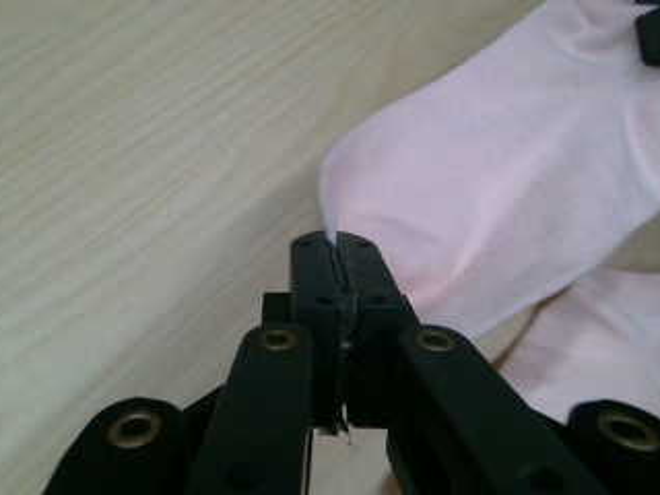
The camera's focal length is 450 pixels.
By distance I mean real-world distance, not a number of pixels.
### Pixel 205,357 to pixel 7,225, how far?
It's about 9.6 cm.

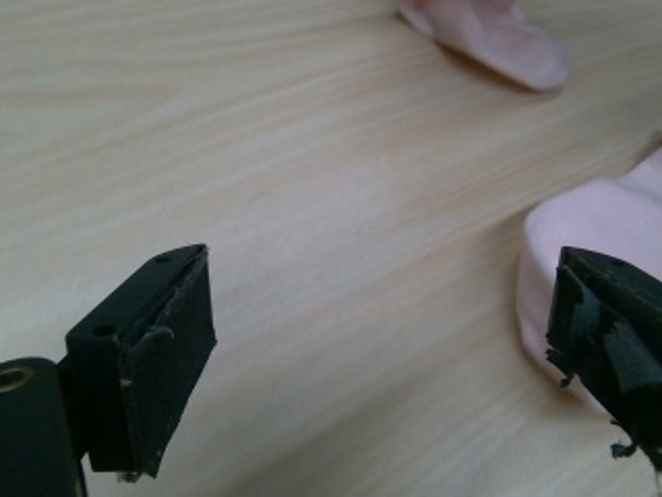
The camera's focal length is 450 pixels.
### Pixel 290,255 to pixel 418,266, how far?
It's about 4.4 cm.

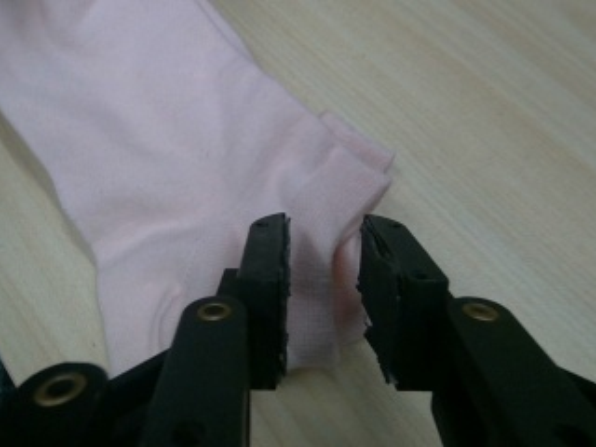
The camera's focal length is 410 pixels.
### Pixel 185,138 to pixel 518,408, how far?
It's about 12.2 cm.

